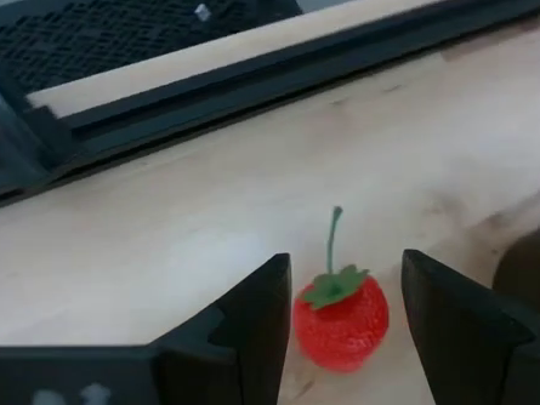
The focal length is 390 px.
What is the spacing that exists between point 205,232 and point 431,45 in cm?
15.8

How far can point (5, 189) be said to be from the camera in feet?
0.54

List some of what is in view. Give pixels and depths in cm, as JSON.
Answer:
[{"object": "red strawberry", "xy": [341, 324], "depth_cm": 13.5}]

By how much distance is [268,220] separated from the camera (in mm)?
185

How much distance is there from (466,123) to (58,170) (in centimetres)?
19.8

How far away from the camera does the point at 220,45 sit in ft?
0.67

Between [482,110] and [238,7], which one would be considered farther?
[238,7]

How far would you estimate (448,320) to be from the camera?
0.07m

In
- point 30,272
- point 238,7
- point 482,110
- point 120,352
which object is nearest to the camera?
point 120,352

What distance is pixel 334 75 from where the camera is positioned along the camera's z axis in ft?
0.63

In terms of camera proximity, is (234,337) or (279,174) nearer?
(234,337)

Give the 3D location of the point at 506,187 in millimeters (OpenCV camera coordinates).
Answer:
(127, -8, 199)

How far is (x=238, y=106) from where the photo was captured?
7.12 inches

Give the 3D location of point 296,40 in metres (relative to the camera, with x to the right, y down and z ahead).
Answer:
(0.014, -0.084, 0.202)

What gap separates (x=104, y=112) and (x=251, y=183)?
0.07 m

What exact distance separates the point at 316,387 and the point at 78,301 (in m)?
0.11

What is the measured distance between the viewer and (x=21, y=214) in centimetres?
17.8

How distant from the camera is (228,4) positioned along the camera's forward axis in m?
0.54
